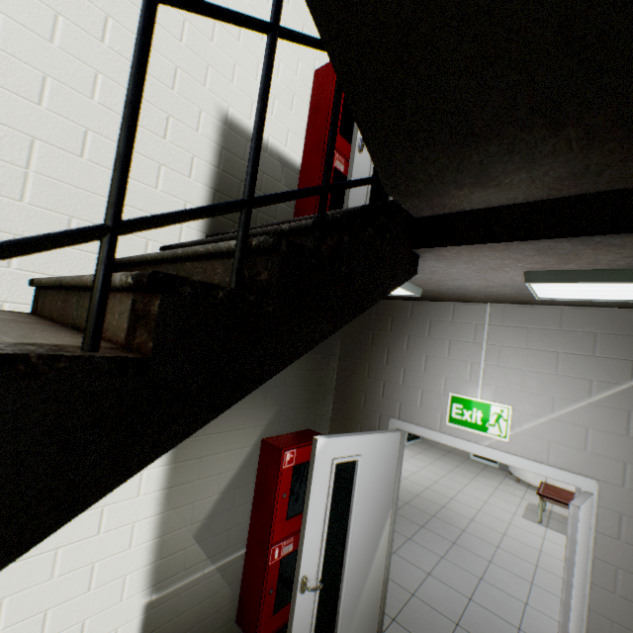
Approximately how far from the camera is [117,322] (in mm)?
793

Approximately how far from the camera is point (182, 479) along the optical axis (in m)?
2.31

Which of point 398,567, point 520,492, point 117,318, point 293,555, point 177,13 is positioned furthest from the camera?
point 520,492

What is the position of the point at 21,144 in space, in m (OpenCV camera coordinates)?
(-1.45, -0.84, 1.56)

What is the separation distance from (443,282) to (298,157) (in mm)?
1824

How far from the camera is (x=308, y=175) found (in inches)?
115

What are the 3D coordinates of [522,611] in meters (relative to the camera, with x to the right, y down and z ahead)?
(2.42, 3.46, 3.71)

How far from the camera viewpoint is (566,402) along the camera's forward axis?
230 centimetres

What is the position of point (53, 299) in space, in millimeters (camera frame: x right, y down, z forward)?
(-1086, -72, 1309)

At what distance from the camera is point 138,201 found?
6.46ft

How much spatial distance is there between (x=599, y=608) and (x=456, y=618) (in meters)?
2.04

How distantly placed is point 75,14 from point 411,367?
3348mm

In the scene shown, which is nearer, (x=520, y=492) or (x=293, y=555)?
(x=293, y=555)

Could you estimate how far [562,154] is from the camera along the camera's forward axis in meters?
0.92

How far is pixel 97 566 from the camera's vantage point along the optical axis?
1.93 metres

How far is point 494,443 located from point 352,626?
2014 mm

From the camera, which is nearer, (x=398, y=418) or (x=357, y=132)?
(x=357, y=132)

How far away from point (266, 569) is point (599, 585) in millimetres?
2355

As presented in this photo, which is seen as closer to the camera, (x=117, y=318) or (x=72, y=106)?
(x=117, y=318)

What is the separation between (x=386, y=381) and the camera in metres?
3.23

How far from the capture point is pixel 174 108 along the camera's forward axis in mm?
2092

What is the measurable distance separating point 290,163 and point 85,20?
1.57 m

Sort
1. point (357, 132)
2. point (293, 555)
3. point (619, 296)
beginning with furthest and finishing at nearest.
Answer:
point (293, 555) → point (357, 132) → point (619, 296)
